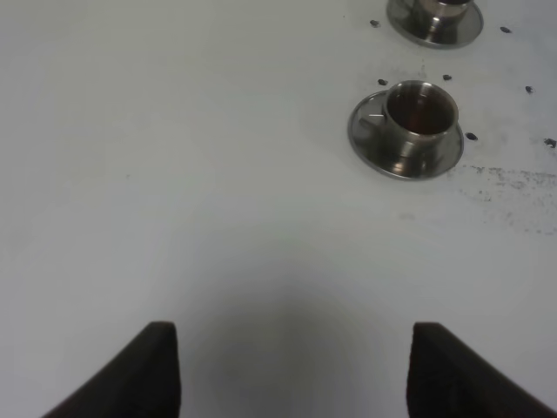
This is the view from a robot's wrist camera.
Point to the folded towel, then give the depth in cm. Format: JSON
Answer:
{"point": null, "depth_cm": null}
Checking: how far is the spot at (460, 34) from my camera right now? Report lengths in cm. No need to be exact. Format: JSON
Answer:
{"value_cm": 53}
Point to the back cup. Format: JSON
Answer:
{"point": [436, 15]}
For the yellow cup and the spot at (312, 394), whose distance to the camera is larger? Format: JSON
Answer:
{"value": null}
